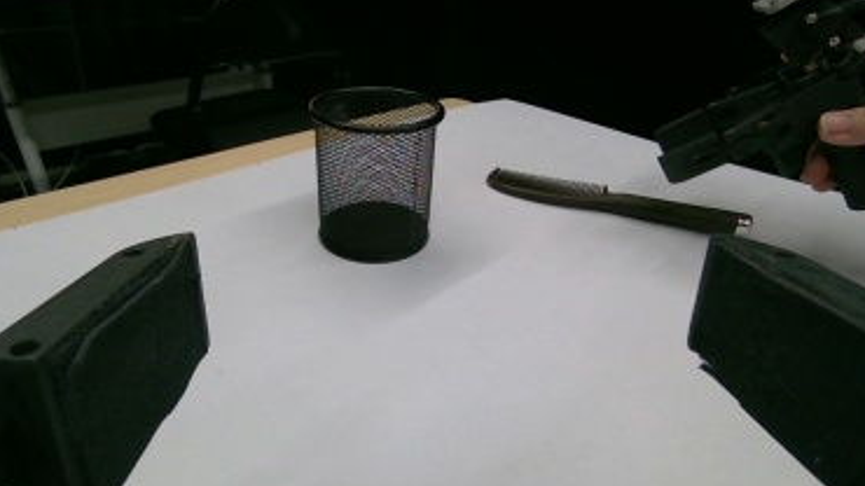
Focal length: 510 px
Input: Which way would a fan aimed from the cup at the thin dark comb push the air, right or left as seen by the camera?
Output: right
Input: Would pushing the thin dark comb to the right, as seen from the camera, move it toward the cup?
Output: no
